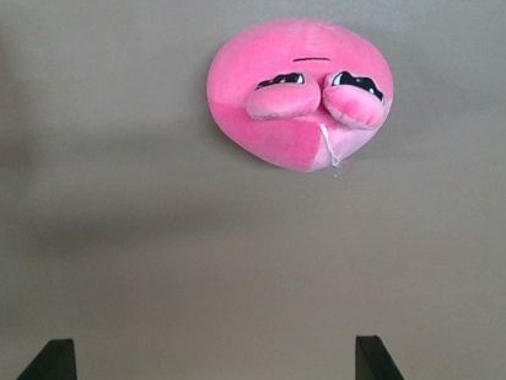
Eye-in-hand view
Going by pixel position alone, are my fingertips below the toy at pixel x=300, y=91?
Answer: Yes.
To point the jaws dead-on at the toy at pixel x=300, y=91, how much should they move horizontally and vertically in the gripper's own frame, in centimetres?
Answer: To line the gripper up with the toy at pixel x=300, y=91 in its own frame, it should move 5.5 centimetres to the right and 9.9 centimetres up.
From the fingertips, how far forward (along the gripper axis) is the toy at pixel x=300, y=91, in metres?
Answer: 0.225 metres in the pointing direction.
